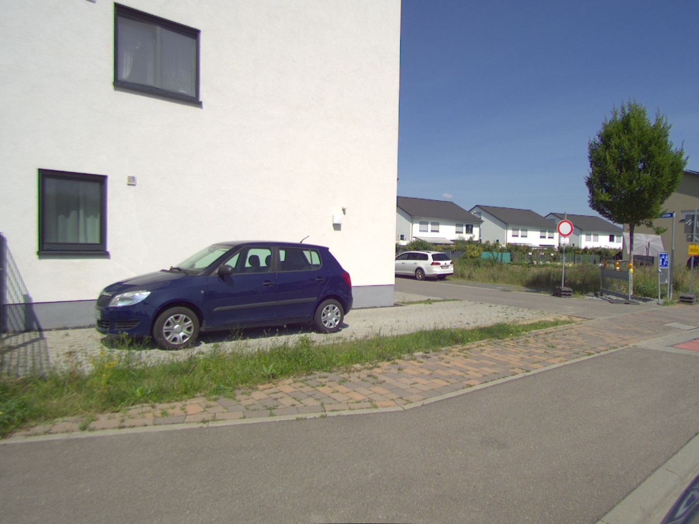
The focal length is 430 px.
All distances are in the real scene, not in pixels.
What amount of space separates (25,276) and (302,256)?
4.42 meters

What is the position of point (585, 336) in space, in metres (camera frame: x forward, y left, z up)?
(7.79, -4.33, -1.31)

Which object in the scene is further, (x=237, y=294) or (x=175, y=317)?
(x=237, y=294)

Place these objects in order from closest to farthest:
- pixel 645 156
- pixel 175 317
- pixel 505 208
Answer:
pixel 175 317 → pixel 645 156 → pixel 505 208

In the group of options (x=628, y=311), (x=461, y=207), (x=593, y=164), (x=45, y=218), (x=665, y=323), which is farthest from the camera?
(x=461, y=207)

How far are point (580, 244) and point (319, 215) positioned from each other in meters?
80.5

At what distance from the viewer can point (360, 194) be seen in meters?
10.7

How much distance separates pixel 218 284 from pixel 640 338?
7.64 m

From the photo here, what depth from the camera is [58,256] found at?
23.6 feet

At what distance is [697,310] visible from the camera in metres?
11.7

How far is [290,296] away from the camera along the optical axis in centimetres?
686

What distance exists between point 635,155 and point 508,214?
61771 millimetres

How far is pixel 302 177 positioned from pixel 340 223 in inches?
56.4

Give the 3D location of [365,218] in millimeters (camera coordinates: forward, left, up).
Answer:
(10833, -398, 1032)

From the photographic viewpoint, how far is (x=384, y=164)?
11.1 metres

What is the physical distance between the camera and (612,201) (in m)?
14.4

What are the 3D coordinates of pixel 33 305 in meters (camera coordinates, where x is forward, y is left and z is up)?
(7.02, 4.96, -0.65)

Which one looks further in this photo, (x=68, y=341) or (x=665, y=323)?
(x=665, y=323)

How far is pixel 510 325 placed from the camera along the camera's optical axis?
7916 millimetres

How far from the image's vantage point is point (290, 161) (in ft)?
31.4

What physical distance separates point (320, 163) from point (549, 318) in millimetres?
6286

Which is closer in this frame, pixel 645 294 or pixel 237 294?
pixel 237 294

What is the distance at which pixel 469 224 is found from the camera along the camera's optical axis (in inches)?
2546
